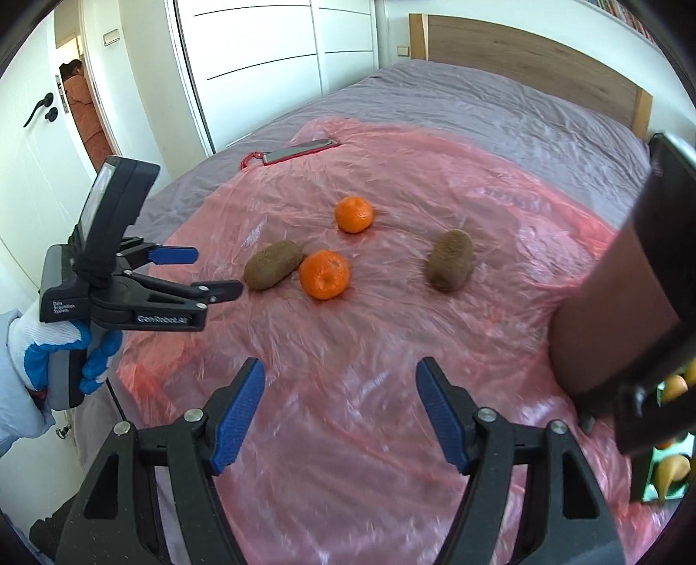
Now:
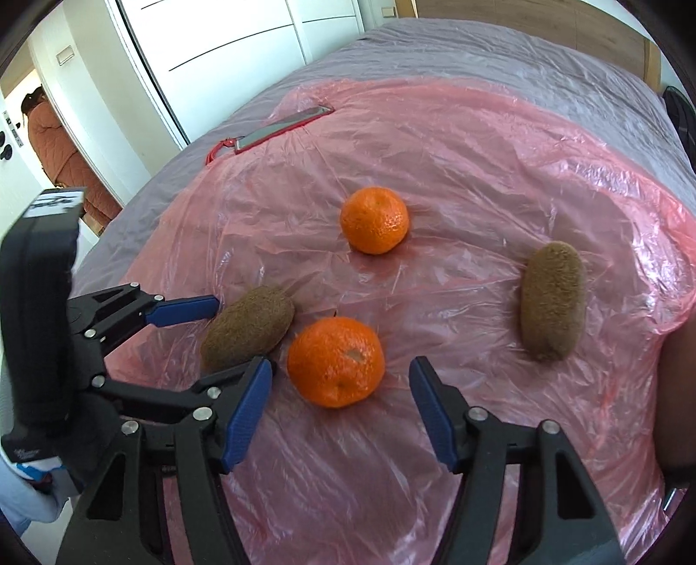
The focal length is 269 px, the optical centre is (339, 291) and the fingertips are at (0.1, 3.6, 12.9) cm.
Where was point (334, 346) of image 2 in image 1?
[324, 260]
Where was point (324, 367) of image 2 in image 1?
[318, 268]
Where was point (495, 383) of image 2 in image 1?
[410, 296]
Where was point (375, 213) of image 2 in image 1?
[353, 209]
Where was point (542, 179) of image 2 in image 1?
[462, 199]
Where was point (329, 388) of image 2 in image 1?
[319, 280]
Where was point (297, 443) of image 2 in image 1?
[298, 314]
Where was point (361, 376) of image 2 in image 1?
[337, 275]
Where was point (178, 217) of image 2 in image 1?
[223, 201]
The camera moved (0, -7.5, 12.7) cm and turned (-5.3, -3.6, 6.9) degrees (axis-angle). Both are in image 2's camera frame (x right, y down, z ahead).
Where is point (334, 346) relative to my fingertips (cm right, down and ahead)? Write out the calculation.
Match in image 1: (324, 260)
Lens distortion: small
Corrected for the turn = (324, 260) rotated by (5.3, 3.6, -6.9) degrees = (336, 236)
Parallax in y = 236 − 346 = -110 px
Pixels from centre = 236 − 291 = -55 px
Depth = (focal length × move down − pixels from centre × move ahead) / parallax = (269 × (-7.5) − (-55) × 12.7) / (-110) = (-2017.5 − (-698.5)) / (-110) = -1319 / (-110) = 12.0 cm
Right of the camera = (x − centre x) × depth / focal length = (334 − 339) × 12.0 / 269 = -0.2 cm
Down from the camera = (y − centre y) × depth / focal length = (346 − 291) × 12.0 / 269 = 2.5 cm
From the fingertips = (right, down, depth) − fingertips = (-0.2, 2.5, 12.0) − (0.1, 3.6, 12.9) = (-0.3, -1.1, -0.9) cm
Between the fingers? maybe
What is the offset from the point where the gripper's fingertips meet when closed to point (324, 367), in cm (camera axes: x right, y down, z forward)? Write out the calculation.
Match in image 1: (318, 268)
Lens distortion: small
Corrected for the turn = (318, 268) rotated by (5.3, 3.6, -6.9) degrees = (331, 245)
Parallax in y = 245 − 367 = -122 px
Pixels from centre = 245 − 291 = -46 px
Depth = (focal length × move down − pixels from centre × move ahead) / parallax = (269 × (-7.5) − (-46) × 12.7) / (-122) = (-2017.5 − (-584.2)) / (-122) = -1433.3 / (-122) = 11.7 cm
Right of the camera = (x − centre x) × depth / focal length = (324 − 339) × 11.7 / 269 = -0.7 cm
Down from the camera = (y − centre y) × depth / focal length = (367 − 291) × 11.7 / 269 = 3.3 cm
From the fingertips = (right, down, depth) − fingertips = (-0.7, 3.3, 11.7) − (0.1, 3.6, 12.9) = (-0.8, -0.3, -1.2) cm
Between the fingers? yes
